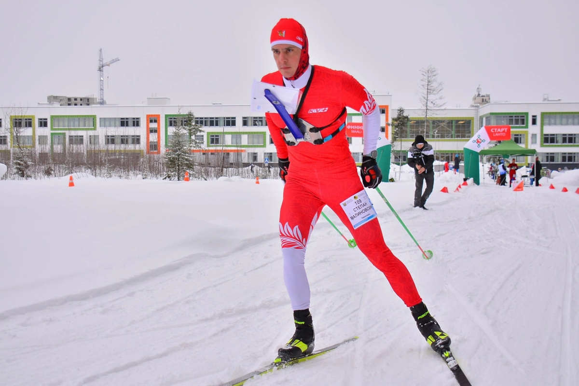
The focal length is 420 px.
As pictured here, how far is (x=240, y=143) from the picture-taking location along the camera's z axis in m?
58.0

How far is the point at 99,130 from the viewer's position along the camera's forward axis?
59.2 m

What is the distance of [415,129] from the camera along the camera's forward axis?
64.6 m

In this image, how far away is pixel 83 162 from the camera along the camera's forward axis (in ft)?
77.5

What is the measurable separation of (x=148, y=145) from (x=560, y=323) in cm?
3646

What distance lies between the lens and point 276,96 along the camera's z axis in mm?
2943

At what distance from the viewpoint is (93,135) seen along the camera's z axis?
186 feet

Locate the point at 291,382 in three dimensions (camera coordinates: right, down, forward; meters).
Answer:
(0.01, 1.10, 2.45)

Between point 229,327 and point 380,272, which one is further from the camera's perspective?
point 380,272

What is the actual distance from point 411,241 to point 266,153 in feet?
174

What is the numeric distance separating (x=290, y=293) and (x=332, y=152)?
1.03m

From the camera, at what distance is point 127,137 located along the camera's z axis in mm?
58406

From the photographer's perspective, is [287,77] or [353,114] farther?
[353,114]

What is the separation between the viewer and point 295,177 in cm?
314

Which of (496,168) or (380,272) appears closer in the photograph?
(380,272)

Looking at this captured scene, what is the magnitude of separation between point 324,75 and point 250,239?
12.2ft

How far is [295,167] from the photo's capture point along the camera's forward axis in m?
3.15

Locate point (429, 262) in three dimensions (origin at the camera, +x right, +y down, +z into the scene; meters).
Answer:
(1.72, 0.85, 5.23)

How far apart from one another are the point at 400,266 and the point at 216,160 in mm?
25118

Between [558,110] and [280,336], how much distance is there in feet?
230

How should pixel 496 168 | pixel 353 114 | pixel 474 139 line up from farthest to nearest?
pixel 353 114, pixel 496 168, pixel 474 139

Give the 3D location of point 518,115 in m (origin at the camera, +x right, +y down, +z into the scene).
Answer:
(32.93, -11.21, 61.00)

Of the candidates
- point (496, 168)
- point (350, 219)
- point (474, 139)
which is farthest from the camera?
point (496, 168)
